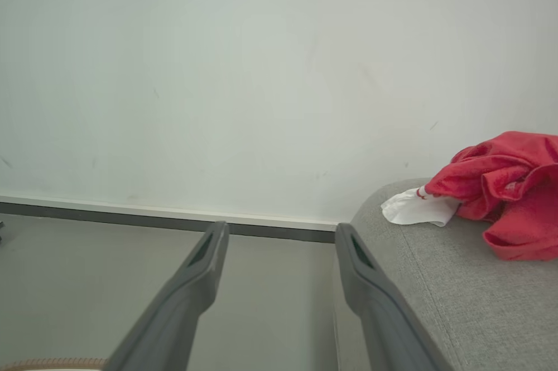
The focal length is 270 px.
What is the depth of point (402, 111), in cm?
54.9
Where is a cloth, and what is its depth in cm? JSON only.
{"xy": [547, 185], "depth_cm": 19.0}
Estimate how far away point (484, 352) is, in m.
0.18
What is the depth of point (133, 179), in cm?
69.6
